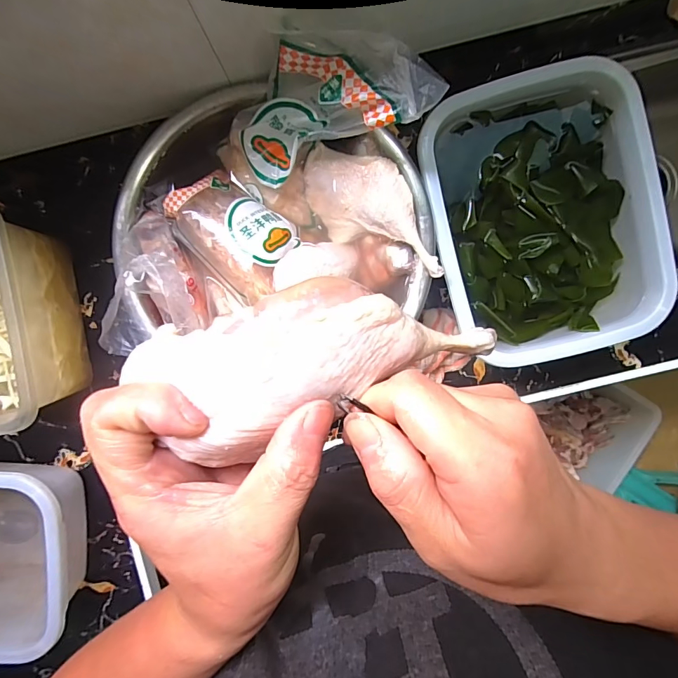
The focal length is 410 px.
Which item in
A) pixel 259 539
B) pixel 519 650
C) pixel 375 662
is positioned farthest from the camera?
pixel 375 662

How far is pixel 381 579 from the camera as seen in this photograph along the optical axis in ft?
0.803

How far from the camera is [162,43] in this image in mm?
363

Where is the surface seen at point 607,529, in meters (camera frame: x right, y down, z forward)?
(0.114, 0.081, 0.175)

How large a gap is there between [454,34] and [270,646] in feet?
1.861

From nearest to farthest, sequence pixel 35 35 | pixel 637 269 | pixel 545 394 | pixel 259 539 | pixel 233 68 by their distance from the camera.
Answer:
1. pixel 259 539
2. pixel 35 35
3. pixel 233 68
4. pixel 637 269
5. pixel 545 394

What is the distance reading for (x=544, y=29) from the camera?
1.636 feet

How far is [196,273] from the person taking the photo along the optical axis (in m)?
0.470

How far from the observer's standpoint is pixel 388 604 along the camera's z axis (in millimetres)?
229

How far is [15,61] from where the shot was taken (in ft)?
1.098

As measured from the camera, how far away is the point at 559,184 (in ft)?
1.583

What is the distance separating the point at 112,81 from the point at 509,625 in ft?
1.697

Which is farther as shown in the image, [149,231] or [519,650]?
[149,231]

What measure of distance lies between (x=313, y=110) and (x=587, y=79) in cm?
30.6

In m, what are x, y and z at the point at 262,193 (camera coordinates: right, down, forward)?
(-0.084, -0.160, 0.453)

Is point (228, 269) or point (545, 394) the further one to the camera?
point (545, 394)

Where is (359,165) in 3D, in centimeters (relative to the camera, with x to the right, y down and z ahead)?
(2.1, -18.4, 44.0)

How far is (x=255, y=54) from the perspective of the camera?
399 millimetres

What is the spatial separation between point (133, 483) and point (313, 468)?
2.62 inches

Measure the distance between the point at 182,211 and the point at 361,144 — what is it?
8.04 inches

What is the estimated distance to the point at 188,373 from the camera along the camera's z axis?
0.528 feet

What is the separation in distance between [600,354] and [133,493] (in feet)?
2.092

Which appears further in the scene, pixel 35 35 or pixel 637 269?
pixel 637 269
